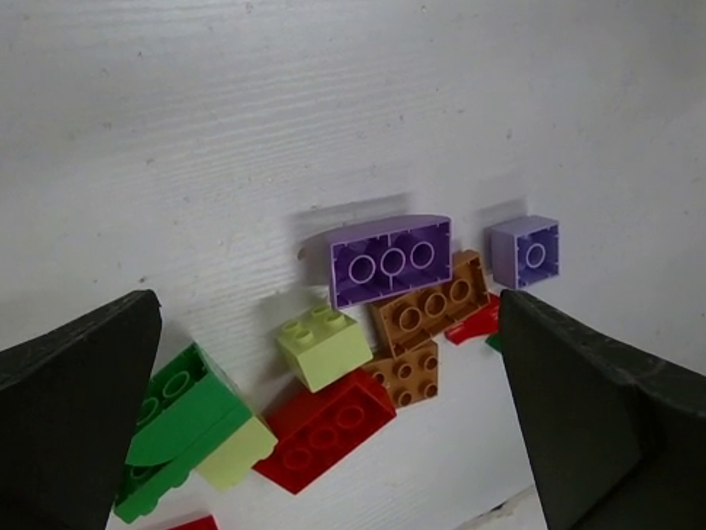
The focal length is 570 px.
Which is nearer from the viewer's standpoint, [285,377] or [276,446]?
[276,446]

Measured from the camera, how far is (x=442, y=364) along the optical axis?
0.32 meters

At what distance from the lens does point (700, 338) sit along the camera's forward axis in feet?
1.44

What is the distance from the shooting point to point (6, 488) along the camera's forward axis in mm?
88

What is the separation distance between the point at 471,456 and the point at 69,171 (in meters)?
0.28

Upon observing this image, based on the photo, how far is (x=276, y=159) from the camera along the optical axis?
24.7cm

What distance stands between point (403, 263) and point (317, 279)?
1.63 inches

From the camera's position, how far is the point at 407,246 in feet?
0.87

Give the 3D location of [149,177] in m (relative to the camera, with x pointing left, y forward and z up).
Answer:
(0.081, 0.224, 0.035)

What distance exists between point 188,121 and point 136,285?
2.76 inches

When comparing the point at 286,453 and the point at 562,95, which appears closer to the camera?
the point at 286,453

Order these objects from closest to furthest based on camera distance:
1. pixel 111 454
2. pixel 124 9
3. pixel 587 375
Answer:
pixel 587 375, pixel 111 454, pixel 124 9

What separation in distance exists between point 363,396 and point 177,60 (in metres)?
0.16

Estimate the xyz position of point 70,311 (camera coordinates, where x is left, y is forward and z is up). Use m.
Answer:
(0.112, 0.225, -0.018)

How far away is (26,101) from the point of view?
0.650ft

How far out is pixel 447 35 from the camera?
0.27m

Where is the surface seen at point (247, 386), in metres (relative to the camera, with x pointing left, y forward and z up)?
(0.050, 0.270, -0.057)

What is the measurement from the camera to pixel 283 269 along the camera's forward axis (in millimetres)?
262

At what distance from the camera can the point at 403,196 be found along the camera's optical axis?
0.28m

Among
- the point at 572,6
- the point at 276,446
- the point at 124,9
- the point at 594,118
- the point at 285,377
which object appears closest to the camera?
the point at 124,9

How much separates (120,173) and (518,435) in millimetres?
286

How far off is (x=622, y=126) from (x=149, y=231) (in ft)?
0.91
